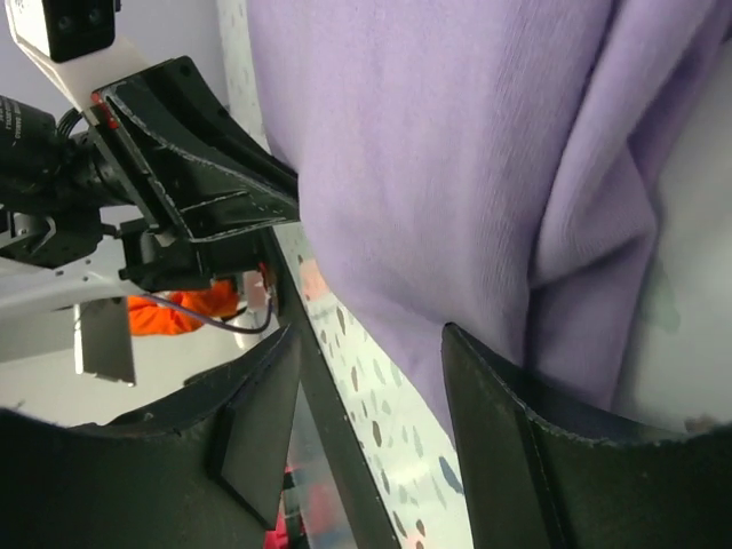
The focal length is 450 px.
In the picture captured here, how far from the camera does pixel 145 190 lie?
27.2 centimetres

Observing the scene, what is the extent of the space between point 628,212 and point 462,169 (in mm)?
33

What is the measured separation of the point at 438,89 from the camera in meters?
0.098

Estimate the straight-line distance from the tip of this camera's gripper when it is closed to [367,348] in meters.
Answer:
0.118

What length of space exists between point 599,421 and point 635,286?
0.107 feet

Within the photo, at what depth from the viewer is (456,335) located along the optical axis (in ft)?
0.424

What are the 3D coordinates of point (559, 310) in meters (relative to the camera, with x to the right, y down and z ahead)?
(0.043, 0.007, 0.103)

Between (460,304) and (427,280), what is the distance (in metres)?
0.013

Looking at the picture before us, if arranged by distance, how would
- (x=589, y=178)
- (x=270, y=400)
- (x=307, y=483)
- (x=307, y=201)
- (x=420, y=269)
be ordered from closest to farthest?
(x=589, y=178)
(x=270, y=400)
(x=420, y=269)
(x=307, y=201)
(x=307, y=483)

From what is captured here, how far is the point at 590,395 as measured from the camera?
0.339ft

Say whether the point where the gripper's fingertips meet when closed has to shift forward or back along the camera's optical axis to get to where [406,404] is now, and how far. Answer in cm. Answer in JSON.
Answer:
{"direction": "forward", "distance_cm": 7.4}

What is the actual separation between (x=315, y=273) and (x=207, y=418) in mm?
286

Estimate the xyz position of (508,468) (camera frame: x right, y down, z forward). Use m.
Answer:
(0.024, 0.033, 0.080)

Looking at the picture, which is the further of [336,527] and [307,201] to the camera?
[336,527]

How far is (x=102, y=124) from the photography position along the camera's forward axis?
25.2 cm

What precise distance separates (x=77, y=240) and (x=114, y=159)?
13.0 cm

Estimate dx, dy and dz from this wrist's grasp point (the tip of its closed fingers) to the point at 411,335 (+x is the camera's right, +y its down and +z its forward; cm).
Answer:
(1.4, 0.1, 1.1)

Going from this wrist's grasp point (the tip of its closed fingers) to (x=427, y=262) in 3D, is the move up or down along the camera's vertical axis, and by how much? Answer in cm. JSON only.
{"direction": "up", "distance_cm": 2.3}

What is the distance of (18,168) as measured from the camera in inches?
11.02

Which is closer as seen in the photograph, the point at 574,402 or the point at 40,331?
the point at 574,402

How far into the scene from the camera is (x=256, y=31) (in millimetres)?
225

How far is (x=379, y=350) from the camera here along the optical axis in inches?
9.72

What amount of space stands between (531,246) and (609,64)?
3.7 cm

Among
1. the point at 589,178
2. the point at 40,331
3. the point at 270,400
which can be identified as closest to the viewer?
the point at 589,178

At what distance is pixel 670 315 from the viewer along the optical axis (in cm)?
8.4

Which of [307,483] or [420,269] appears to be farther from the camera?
[307,483]

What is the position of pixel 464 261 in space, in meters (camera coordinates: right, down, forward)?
(0.021, -0.005, 0.106)
